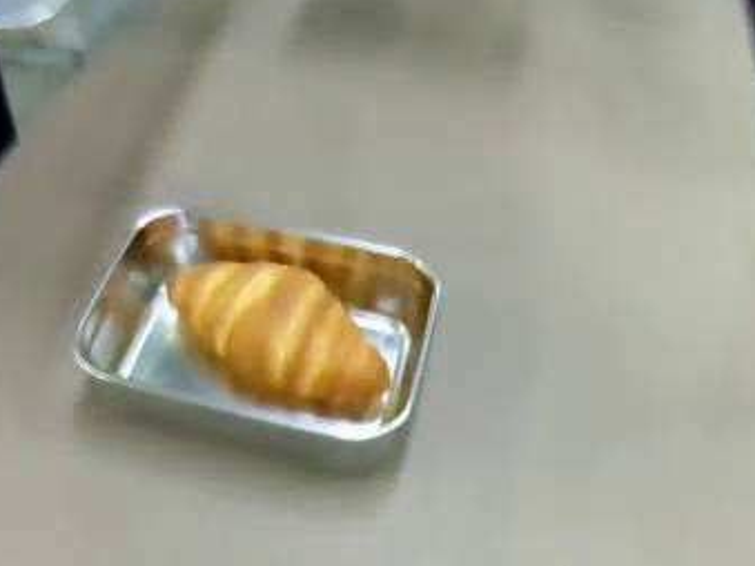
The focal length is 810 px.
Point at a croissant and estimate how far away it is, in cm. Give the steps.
Location: (263, 319)
Edges: (208, 263), (362, 418)
Span in the image = √((362 - 208)² + (418 - 263)²) = 218 px
Real span ≈ 12.8 cm
Distance = focal length · real span / span in the image = 810 · 12.8 / 218 = 47.6 cm
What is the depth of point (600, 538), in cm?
41.9
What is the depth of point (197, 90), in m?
0.631
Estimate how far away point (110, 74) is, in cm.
64.7
